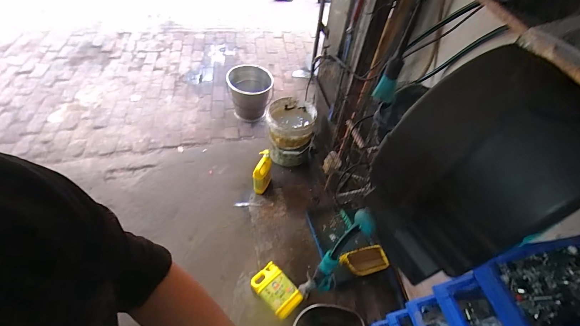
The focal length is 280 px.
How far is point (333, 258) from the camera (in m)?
0.622
